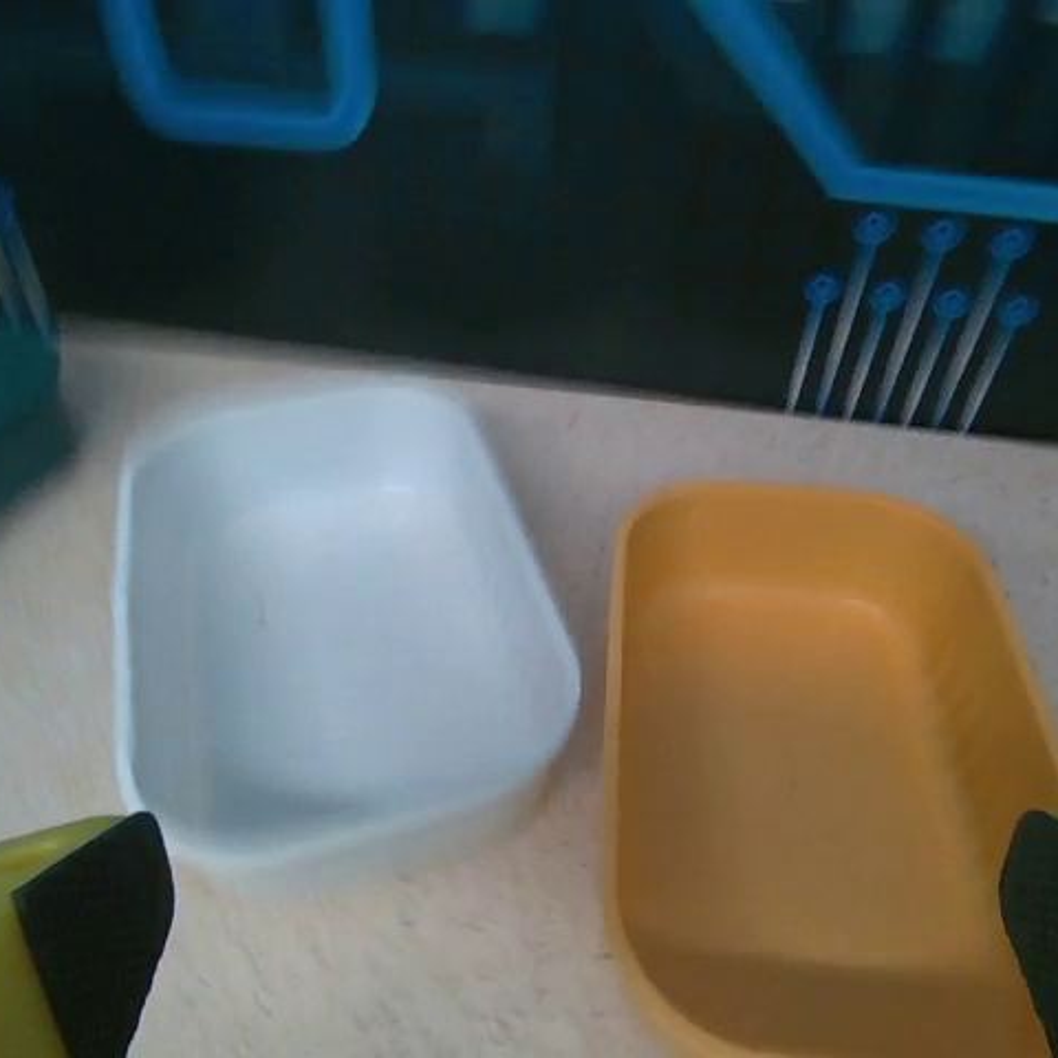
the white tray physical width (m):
0.161
